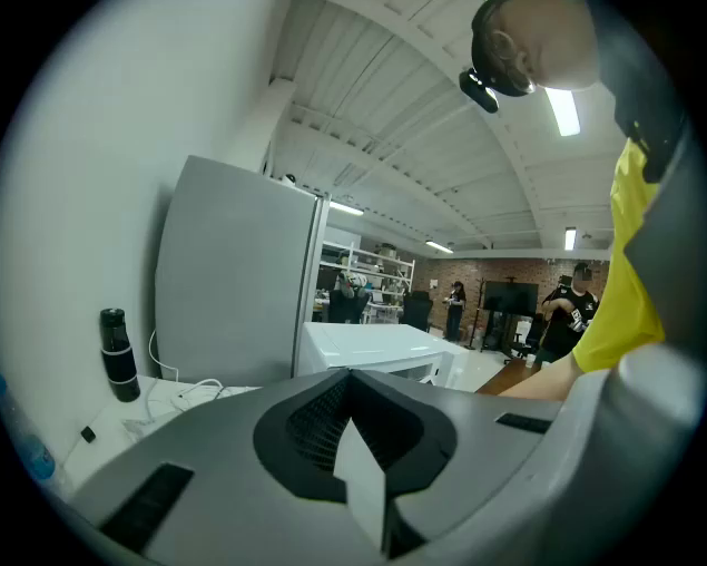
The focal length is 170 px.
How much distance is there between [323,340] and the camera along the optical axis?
1.310 feet

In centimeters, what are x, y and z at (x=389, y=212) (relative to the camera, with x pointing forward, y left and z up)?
(390.0, -87.4, 174.2)

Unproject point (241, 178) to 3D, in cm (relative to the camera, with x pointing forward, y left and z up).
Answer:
(44.4, 37.3, 34.6)

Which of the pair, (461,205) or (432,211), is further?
(432,211)

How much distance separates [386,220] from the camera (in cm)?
431.9

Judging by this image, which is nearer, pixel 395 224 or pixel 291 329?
pixel 291 329

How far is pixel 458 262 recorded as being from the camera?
4786 millimetres

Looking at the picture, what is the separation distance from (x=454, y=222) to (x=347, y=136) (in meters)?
2.666

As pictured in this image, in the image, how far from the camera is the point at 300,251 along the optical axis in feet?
1.978

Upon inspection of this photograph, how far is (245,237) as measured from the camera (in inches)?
19.07

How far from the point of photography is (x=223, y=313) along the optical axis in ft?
1.524

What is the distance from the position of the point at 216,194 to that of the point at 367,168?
2.220m

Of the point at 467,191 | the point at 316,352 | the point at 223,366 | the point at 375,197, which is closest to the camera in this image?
the point at 316,352

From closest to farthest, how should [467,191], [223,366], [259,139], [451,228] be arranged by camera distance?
1. [223,366]
2. [259,139]
3. [467,191]
4. [451,228]

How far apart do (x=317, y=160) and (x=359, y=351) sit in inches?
116.08

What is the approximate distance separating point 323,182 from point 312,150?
870 mm

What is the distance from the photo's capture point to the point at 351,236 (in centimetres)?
487.8

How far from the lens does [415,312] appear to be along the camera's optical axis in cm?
324.7

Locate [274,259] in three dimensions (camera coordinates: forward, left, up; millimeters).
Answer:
(551, 275, 84)

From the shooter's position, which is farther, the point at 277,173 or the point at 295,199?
the point at 277,173

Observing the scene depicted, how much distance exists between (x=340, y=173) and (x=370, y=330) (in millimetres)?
2908

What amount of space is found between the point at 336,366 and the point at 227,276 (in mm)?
446

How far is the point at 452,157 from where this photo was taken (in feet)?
5.534
